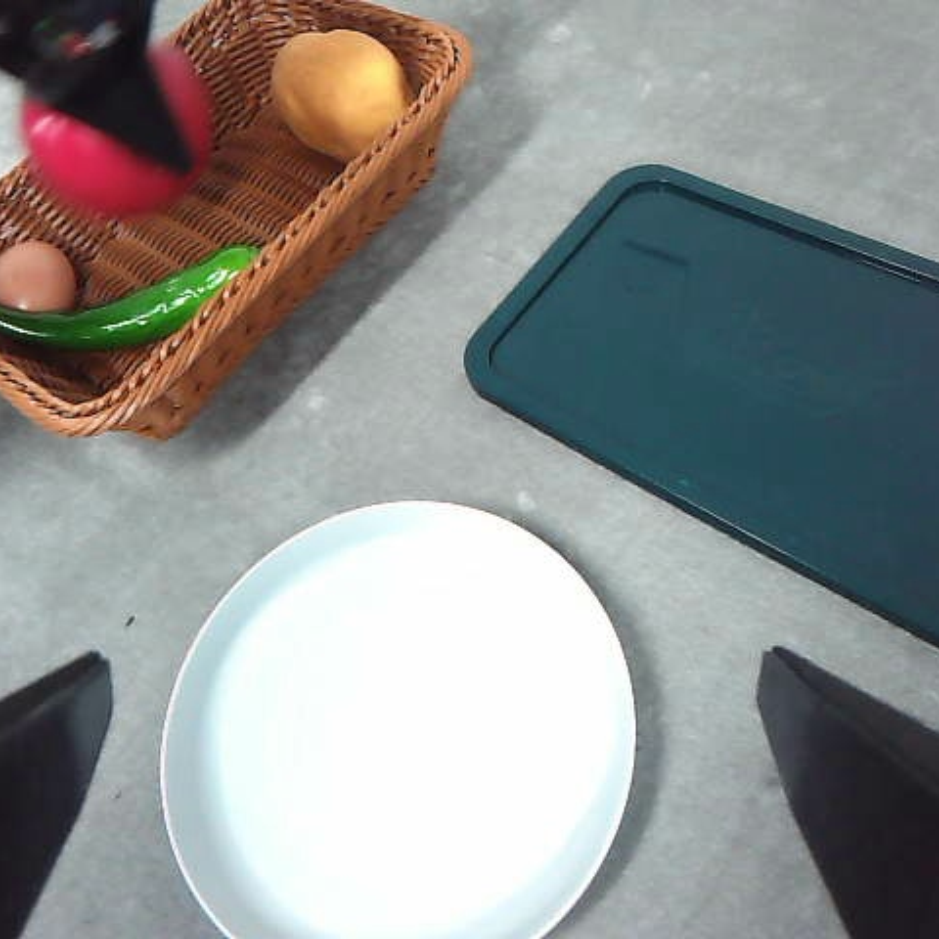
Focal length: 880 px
Tap the orange rounded fruit @ (337, 89) on its right side, camera view. Does the orange rounded fruit @ (337, 89) end up closer or farther, relative to the green chili pepper @ (116, 312)? Format: JSON -> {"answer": "closer"}
Told to pick the object farther left in the photo, which should the robot choose: the orange rounded fruit @ (337, 89) or the tomato @ (108, 147)? Format: JSON -> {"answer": "the tomato"}
